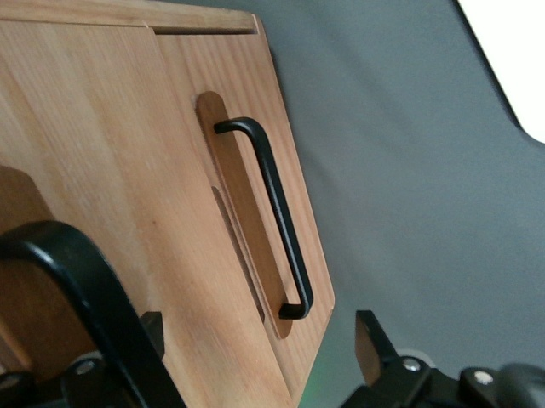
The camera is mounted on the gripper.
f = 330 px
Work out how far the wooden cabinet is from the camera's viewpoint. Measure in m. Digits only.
0.137

